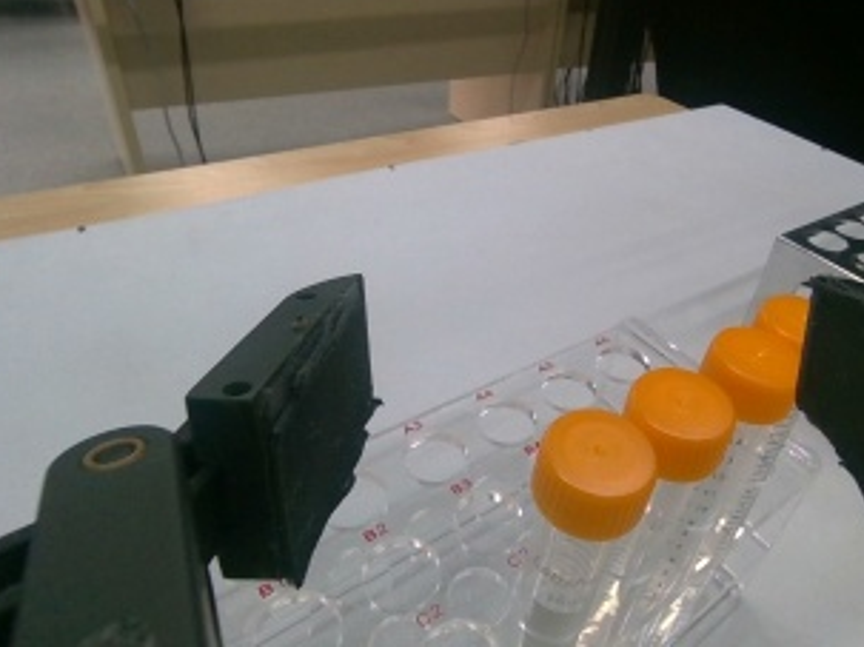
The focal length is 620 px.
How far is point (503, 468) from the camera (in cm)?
16.8
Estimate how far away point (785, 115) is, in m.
1.275
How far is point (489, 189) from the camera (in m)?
0.454
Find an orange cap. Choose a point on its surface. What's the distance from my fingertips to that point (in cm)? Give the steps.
Where the fingertips would meet: pixel (576, 315), depth ≈ 11.2 cm
Orange cap: pixel (594, 466), depth ≈ 10.4 cm
Ahead = object depth - fingertip depth = 10.4 - 11.2 = -0.8 cm
Right of the fingertips ≈ 0.2 cm
Down from the fingertips ≈ 2.5 cm
Total distance = √(ahead² + right² + down²) = √((-0.8)² + 0.2² + 2.5²) = 2.6 cm
